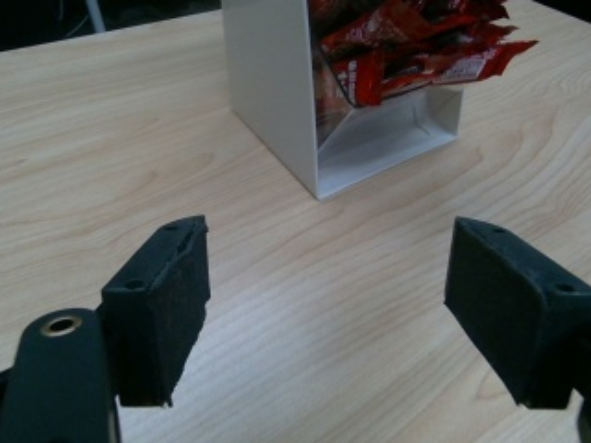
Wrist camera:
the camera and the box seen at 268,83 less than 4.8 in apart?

no

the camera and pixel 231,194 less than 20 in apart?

yes

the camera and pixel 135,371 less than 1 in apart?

no

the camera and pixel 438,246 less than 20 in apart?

yes

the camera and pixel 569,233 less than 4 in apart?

no

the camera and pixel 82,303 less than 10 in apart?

yes

